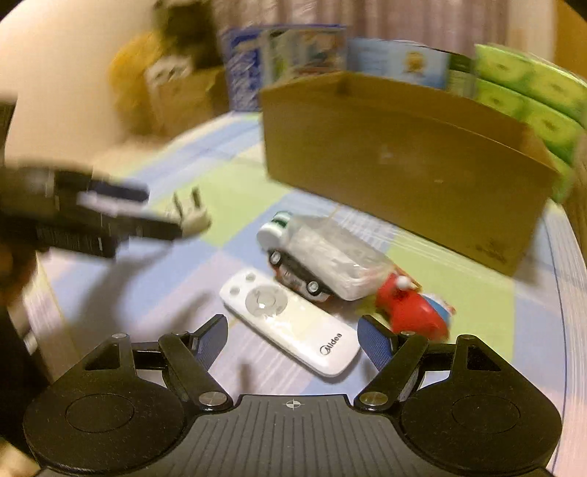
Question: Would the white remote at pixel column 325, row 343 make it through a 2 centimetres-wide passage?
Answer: nope

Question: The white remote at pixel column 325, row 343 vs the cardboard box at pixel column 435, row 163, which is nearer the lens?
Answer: the white remote

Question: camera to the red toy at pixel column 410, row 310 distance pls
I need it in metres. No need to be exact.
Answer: 0.16 metres

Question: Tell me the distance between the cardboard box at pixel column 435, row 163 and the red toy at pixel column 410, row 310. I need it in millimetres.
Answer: 138 millimetres

